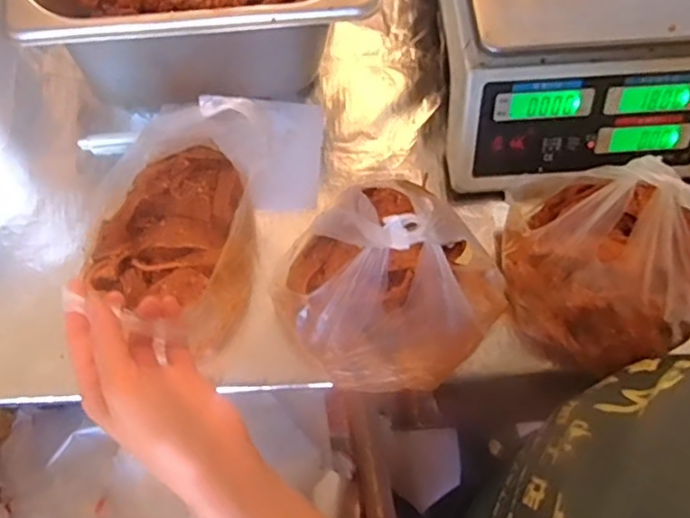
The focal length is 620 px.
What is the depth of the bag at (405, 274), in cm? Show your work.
Edge pixels: (312, 363), (459, 216)
Real size: about 14.6 cm
Apparent size = sqrt((459 - 312)^2 + (363 - 216)^2) = 208 px
Distance from the camera = focal length * real size / apparent size = 620 * 14.6 / 208 = 43.5 cm
